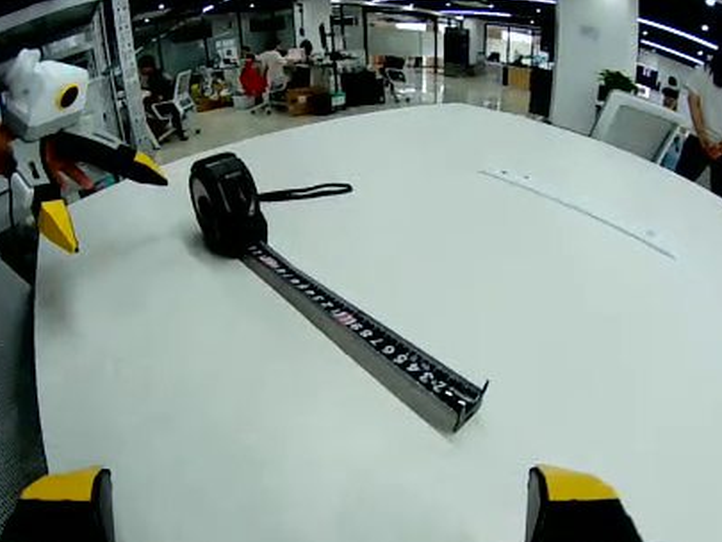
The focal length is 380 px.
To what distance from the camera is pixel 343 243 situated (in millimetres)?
350

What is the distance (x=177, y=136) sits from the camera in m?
3.93

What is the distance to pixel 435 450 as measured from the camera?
17.7cm

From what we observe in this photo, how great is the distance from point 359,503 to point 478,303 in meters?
0.17

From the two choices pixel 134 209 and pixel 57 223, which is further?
pixel 134 209

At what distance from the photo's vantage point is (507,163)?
0.58 metres

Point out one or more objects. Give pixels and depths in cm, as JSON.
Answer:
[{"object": "case", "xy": [229, 198], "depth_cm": 31.2}]

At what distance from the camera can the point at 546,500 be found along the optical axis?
3.09 inches

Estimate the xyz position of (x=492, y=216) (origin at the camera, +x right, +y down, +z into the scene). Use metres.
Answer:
(0.148, -0.062, 0.402)

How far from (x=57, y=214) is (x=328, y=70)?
494.5cm

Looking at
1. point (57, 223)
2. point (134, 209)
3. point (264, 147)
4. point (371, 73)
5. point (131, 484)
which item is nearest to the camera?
point (131, 484)

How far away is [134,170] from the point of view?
1.055ft

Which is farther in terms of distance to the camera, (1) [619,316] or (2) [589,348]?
(1) [619,316]

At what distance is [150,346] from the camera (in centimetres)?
23.5

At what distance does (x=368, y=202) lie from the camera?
0.43 metres

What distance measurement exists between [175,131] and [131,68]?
3.59 m

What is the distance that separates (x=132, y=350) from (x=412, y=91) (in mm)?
5386

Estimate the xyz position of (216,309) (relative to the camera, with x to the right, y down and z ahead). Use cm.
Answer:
(-10.9, 2.9, 27.1)
